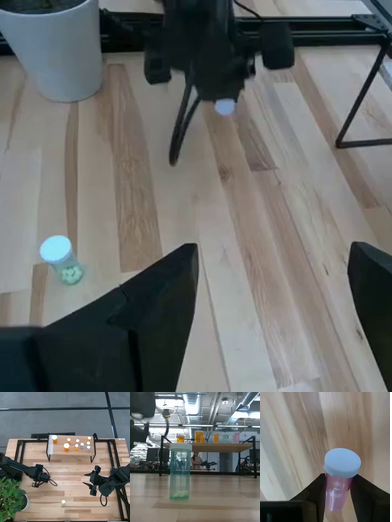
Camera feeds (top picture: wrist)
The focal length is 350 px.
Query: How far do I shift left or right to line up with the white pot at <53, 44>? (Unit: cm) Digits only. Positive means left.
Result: +24.0
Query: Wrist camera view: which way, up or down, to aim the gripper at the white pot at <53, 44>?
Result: up
